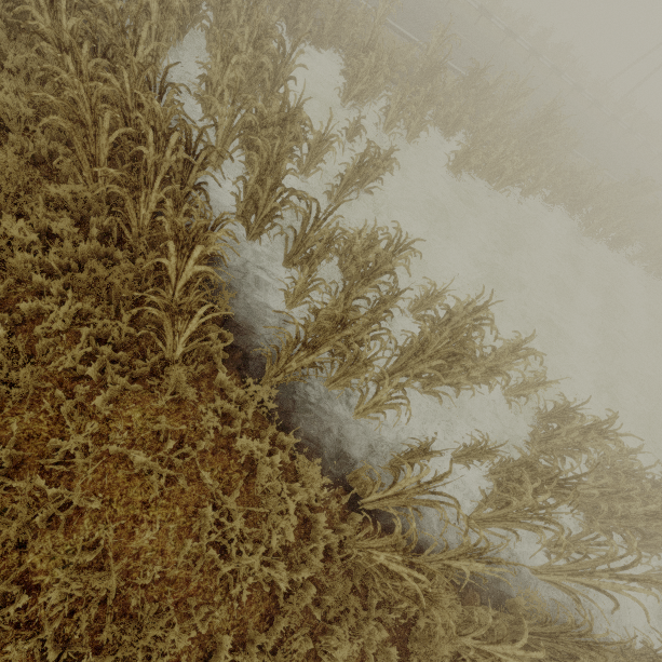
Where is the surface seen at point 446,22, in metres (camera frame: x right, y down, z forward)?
(5.46, -14.62, 16.63)

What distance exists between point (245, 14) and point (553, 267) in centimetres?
1245

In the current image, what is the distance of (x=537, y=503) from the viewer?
4797 millimetres

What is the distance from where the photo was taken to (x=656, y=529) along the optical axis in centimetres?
638

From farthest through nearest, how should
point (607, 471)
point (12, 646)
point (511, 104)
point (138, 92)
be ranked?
point (511, 104) → point (607, 471) → point (138, 92) → point (12, 646)

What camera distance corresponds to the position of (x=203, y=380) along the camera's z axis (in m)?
4.79

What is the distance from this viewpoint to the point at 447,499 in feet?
19.8

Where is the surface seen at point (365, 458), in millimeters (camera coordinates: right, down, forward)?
(550, 2054, 5544)

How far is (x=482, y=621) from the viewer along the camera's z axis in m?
4.78

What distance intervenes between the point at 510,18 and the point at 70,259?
3070cm

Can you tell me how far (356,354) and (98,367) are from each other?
3388mm

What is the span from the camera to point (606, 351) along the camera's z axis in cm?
1215

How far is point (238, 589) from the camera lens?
3755 millimetres

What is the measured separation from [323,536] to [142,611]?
6.96 feet

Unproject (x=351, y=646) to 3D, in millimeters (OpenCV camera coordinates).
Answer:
(234, 3656, 3965)

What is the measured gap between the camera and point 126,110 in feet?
14.5

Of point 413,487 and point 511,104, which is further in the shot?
point 511,104

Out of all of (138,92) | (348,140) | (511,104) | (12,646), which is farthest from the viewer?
(511,104)

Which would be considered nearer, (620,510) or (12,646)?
(12,646)

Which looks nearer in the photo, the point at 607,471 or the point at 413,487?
the point at 413,487

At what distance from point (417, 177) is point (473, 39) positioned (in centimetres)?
1235

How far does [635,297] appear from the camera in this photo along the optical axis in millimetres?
15646

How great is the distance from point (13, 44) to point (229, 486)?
288 inches
